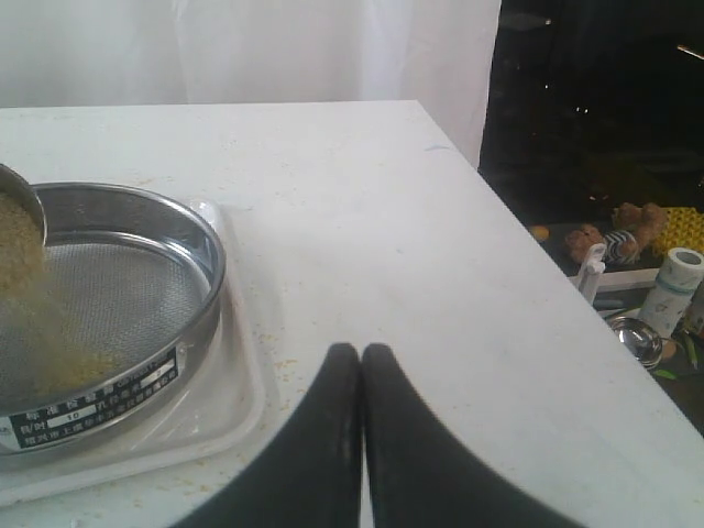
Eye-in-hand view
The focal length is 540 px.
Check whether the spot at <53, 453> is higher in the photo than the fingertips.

no

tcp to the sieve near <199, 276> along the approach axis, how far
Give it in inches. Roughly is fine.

10 inches

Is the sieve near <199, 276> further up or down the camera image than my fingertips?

up

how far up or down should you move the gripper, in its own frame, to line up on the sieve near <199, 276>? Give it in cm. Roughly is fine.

9 centimetres down

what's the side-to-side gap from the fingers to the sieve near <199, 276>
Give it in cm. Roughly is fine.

11 centimetres left

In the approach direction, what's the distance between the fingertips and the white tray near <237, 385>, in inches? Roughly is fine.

7 inches

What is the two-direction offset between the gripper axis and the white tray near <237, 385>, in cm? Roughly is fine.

7 centimetres left / 12 centimetres down

